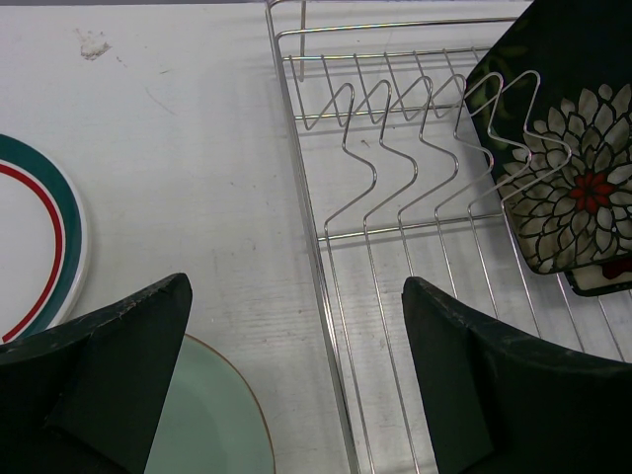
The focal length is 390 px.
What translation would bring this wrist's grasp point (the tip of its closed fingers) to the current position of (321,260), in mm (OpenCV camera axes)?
(16, -1, 170)

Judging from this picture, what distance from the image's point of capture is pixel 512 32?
305 mm

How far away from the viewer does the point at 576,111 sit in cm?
26.7

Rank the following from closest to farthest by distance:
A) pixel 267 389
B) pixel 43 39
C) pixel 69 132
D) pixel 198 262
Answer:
pixel 267 389 → pixel 198 262 → pixel 69 132 → pixel 43 39

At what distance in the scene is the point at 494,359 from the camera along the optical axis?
0.245 feet

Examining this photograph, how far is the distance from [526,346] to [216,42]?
38.7cm

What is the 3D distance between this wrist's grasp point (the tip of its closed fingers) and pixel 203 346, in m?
0.148

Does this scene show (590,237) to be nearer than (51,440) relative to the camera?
No

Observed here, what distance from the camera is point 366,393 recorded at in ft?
0.957

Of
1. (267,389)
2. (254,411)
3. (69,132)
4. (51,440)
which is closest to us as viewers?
(51,440)

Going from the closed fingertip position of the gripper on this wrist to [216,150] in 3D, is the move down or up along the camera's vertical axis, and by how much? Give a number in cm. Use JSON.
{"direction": "up", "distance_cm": 9.6}

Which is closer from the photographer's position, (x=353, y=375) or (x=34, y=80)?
(x=353, y=375)

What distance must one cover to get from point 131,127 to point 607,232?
1.256ft

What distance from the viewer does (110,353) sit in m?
0.092

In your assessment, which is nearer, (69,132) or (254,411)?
(254,411)

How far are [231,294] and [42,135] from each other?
0.699 feet

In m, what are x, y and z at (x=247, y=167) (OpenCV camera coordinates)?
(-0.053, -0.064, 0.337)

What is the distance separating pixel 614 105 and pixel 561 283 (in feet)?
0.503

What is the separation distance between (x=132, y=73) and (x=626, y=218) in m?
0.413

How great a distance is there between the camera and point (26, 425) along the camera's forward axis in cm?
6.6

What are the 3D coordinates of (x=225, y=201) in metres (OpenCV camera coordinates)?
(-0.070, -0.033, 0.326)

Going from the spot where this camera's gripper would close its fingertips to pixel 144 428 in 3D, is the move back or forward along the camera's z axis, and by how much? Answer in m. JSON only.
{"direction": "back", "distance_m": 0.038}

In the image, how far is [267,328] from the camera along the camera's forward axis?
0.980 ft

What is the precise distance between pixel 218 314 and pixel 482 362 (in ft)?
0.801

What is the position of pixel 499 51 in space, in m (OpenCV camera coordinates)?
(0.157, -0.156, 0.317)

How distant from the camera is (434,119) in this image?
14.58 inches

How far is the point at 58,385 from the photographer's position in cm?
7.4
